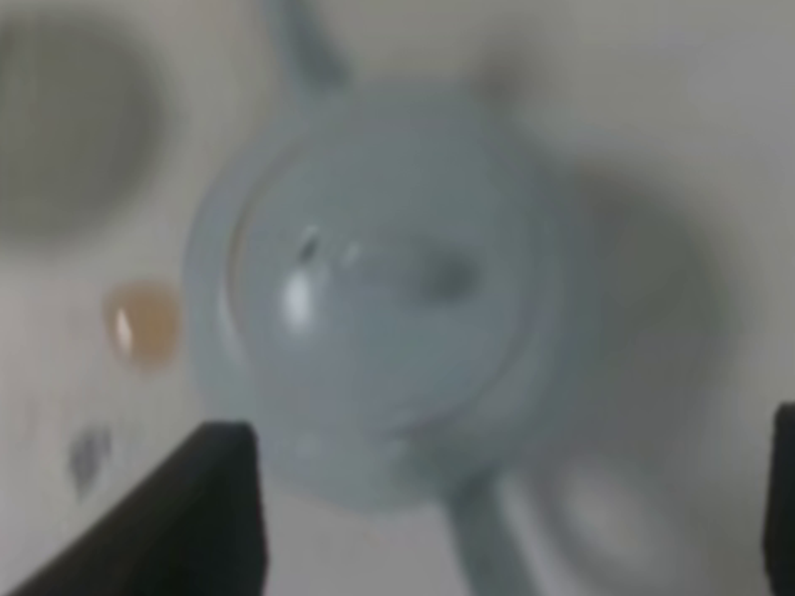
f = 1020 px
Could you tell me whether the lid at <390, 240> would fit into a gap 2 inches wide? no
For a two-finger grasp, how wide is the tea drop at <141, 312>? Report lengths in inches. about 0.6 inches
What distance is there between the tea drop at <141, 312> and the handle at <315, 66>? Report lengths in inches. about 2.6 inches
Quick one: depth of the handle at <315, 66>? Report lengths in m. about 0.233 meters
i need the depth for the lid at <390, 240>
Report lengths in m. about 0.225 meters
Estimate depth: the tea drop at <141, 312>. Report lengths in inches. about 8.8 inches
